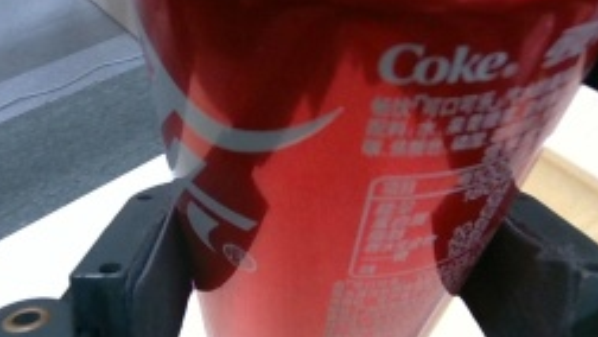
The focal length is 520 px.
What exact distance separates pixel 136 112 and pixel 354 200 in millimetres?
1566

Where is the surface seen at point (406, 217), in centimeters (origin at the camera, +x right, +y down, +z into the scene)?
(1.2, 0.6, 5.9)

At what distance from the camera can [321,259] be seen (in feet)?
0.21

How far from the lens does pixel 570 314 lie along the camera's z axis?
0.232ft

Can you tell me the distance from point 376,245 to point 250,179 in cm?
1.7

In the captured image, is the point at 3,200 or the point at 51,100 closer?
the point at 3,200

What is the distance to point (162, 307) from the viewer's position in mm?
80

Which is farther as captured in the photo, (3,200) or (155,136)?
(155,136)

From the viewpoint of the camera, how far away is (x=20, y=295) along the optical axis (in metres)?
0.36

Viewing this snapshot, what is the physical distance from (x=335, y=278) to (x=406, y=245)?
1.0 cm

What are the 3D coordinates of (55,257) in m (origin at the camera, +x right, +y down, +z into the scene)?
(-0.187, 0.069, 0.389)

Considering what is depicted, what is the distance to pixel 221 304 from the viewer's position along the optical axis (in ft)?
0.27

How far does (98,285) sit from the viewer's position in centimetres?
6.7

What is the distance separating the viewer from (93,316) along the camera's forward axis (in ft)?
0.22

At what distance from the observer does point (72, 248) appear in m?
0.40

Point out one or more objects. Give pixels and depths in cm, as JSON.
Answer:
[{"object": "red can", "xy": [342, 174], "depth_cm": 5.4}]

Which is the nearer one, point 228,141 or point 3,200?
point 228,141

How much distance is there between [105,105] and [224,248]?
1.61m
